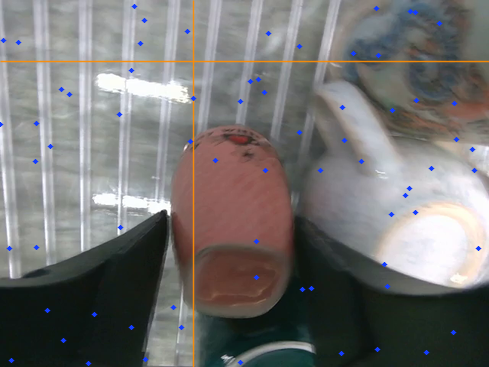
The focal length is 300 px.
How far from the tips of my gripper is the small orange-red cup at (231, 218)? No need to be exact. 3 cm
